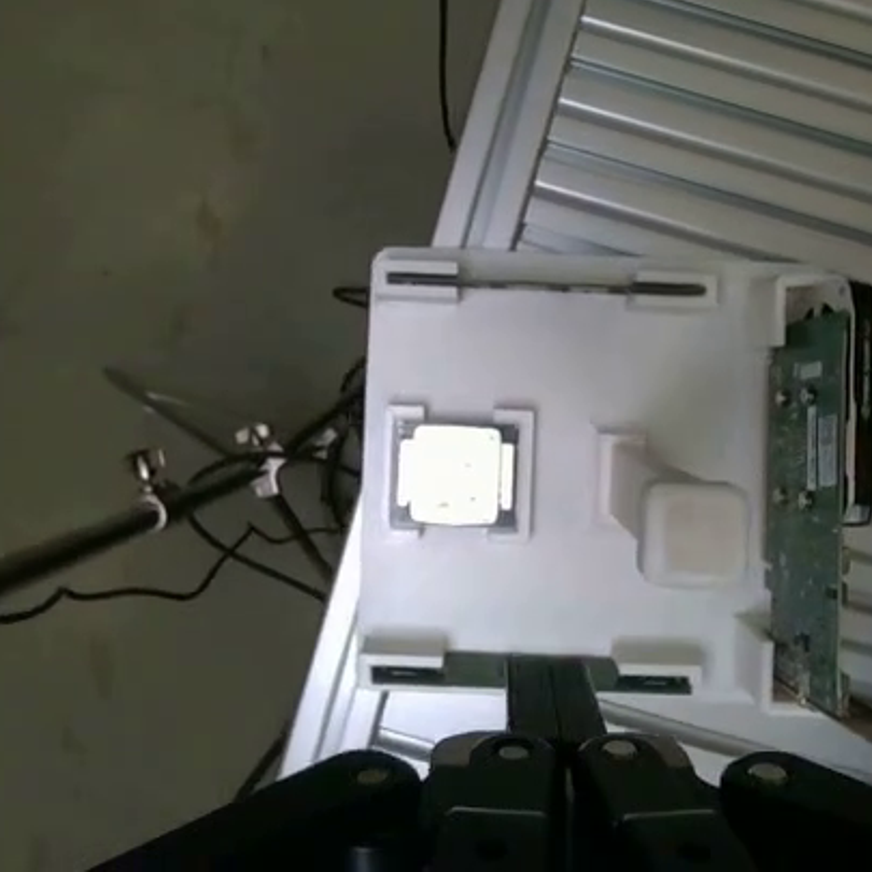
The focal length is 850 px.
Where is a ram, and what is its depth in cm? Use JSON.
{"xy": [808, 513], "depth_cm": 32.4}
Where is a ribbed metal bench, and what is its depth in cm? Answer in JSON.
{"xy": [832, 97], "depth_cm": 38.9}
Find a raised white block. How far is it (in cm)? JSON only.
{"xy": [685, 532], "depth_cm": 23.4}
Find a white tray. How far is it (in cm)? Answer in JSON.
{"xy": [552, 358], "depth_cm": 37.8}
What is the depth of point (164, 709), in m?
1.248
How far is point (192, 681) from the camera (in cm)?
124.8
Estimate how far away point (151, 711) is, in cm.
124.9
